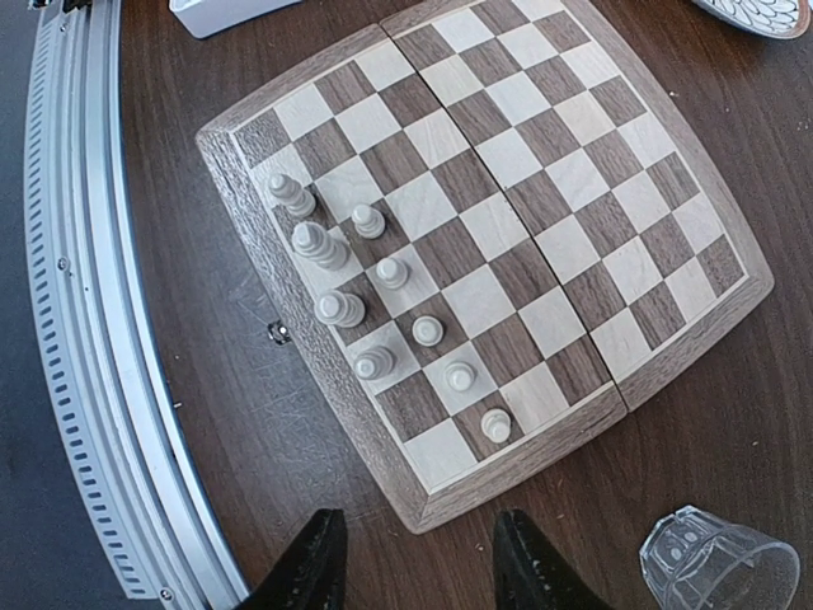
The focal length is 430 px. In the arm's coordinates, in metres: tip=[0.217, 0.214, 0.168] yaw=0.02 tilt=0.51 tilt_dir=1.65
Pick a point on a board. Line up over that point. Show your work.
Board: pixel (568, 229)
Spot straight below the gripper: (427, 427)
Error right in the image ≈ 0.080 m
Error up in the image ≈ 0.106 m
Image right, in the arm's axes = (cos(yaw), sin(yaw)) = (cos(0.02), sin(0.02)) = (1.000, 0.020)
Image up, in the arm's axes = (-sin(yaw), cos(yaw)) = (-0.020, 1.000)
Move = error right × image right + error up × image up = 0.080 × (1.000, 0.020) + 0.106 × (-0.020, 1.000) = (0.078, 0.108) m
Target = tip + move = (0.217, 0.214) + (0.078, 0.108) = (0.295, 0.322) m
Length of the move = √(0.078² + 0.108²) = 0.133 m
Already lined up (within 0.02 m)? 0.133 ≥ 0.02, so no
